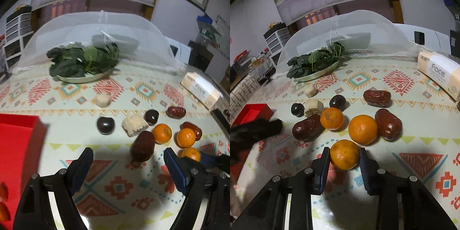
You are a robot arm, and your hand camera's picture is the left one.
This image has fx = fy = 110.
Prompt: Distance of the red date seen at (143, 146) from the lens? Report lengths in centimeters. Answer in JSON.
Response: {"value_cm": 13.6}

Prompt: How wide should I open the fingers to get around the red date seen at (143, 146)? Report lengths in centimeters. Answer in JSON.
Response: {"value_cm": 3.1}

